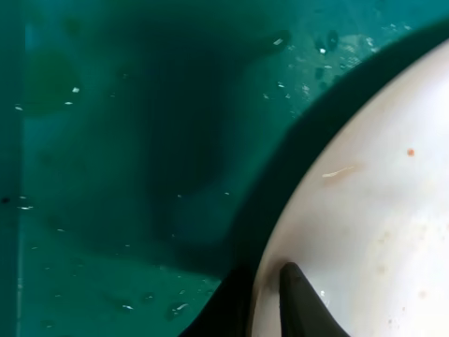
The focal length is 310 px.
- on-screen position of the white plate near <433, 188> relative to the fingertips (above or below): Above.
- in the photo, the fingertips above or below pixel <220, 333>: Above.
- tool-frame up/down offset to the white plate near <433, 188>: 2.5 cm up.
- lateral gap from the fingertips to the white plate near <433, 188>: 5.3 cm to the right.
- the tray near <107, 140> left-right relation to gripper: Left.
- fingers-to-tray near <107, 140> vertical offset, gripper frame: 4.3 cm up.
